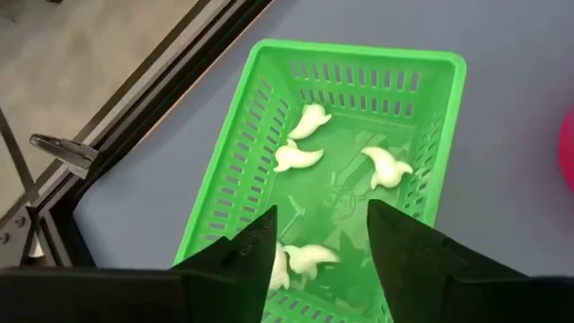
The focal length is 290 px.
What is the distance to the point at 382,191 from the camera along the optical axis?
0.591ft

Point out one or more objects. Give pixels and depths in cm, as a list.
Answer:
- green tray [341,170]: 19.2 cm

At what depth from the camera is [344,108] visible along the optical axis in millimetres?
195

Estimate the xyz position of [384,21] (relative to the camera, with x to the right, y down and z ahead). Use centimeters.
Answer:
(7.1, -10.6, 21.5)

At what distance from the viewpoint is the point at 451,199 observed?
0.171 meters

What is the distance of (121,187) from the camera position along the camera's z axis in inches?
9.96

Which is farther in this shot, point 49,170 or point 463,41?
point 49,170

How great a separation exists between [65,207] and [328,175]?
234 millimetres

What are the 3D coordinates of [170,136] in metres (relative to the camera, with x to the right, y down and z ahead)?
(-0.103, -0.024, 0.251)

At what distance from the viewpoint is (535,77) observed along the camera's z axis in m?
0.173

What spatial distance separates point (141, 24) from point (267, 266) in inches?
74.18

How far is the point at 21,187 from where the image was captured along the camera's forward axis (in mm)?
1527

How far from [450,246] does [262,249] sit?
4.7 cm

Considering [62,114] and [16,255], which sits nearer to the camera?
[16,255]

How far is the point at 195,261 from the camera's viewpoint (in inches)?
2.49

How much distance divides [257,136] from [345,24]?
11.8cm

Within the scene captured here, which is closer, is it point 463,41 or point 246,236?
point 246,236

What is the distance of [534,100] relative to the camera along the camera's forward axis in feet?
0.558
